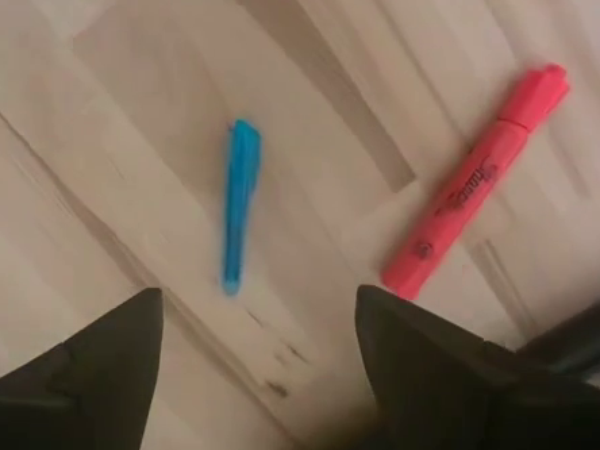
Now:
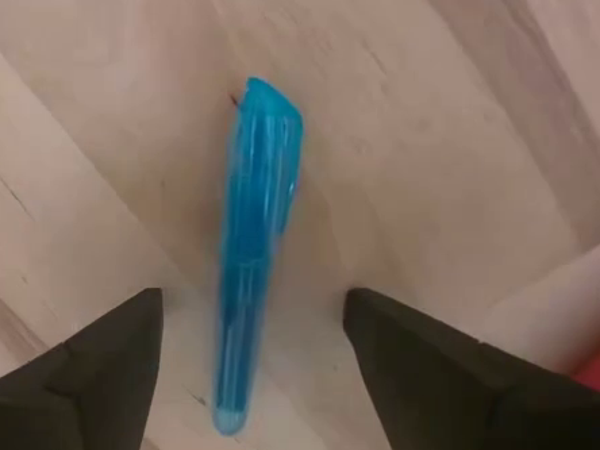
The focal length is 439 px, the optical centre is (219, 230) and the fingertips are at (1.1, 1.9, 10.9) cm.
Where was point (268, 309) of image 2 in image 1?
[249, 229]
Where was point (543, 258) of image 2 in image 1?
[376, 195]
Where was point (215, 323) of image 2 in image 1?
[222, 234]
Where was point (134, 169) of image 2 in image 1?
[183, 160]
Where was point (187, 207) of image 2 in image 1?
[207, 178]
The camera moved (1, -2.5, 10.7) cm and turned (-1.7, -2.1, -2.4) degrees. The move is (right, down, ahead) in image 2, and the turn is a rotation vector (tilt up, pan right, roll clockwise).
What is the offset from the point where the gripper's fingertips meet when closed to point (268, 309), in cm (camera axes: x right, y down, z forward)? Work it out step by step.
Match in image 1: (249, 229)
Lens distortion: small
With the camera's turn undone = (249, 229) rotated by (1.7, 2.1, 2.4) degrees = (266, 218)
Shift in y = 218 - 309 = -91 px
Pixels from centre = 218 - 230 = -12 px
Depth = (focal length · move down - pixels from centre · move ahead) / shift = (439 · (-2.5) - (-12) · 10.7) / (-91) = (-1097.5 - (-128.4)) / (-91) = -969.1 / (-91) = 10.6 cm
Right of the camera = (x - centre x) · depth / focal length = (268 - 219) · 10.6 / 439 = 1.2 cm
Down from the camera = (y - centre y) · depth / focal length = (309 - 230) · 10.6 / 439 = 1.9 cm
Offset = (right, down, depth) - fingertips = (1.2, 1.9, 10.6) - (1.1, 1.9, 10.9) = (0.1, 0.0, -0.3) cm
If I closed now, would that point be between the fingertips? yes
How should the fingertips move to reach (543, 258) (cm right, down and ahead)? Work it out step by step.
Match in image 1: (376, 195)
Lens distortion: small
With the camera's turn undone = (376, 195) rotated by (1.7, 2.1, 2.4) degrees = (396, 188)
Shift in x = 396 - 543 = -147 px
Pixels from centre = 396 - 219 = 177 px
Depth = (focal length · move right - pixels from centre · move ahead) / shift = (439 · 1 - 177 · 10.7) / (-147) = (439 - 1893.9) / (-147) = -1454.9 / (-147) = 9.9 cm
Right of the camera = (x - centre x) · depth / focal length = (543 - 219) · 9.9 / 439 = 7.3 cm
Down from the camera = (y - centre y) · depth / focal length = (258 - 230) · 9.9 / 439 = 0.6 cm
Offset = (right, down, depth) - fingertips = (7.3, 0.6, 9.9) - (1.1, 1.9, 10.9) = (6.2, -1.3, -1.0) cm
If I closed now, would that point be between the fingertips? no
